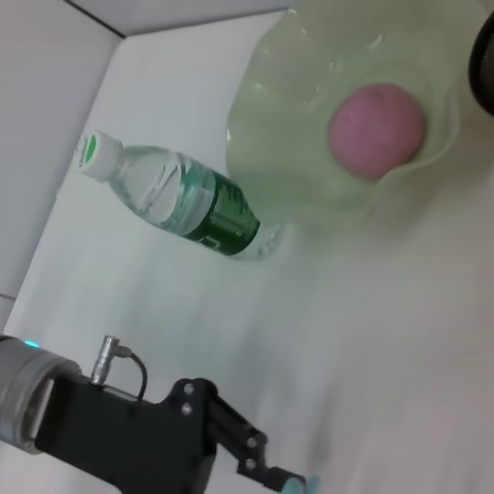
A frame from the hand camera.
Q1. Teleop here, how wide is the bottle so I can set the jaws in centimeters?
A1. about 5.6 cm

